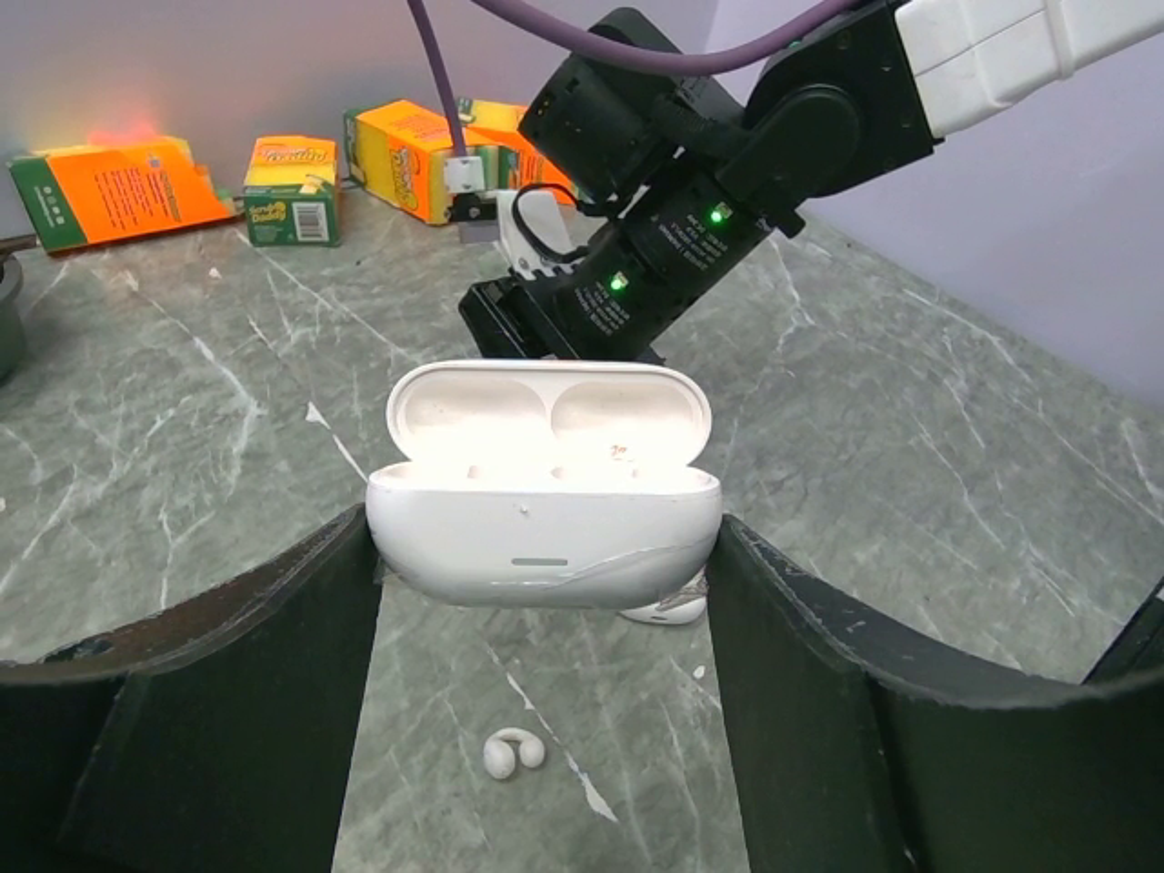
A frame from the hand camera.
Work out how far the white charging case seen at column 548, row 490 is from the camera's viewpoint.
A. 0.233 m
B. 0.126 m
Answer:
B
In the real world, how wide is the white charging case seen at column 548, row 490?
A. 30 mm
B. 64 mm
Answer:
B
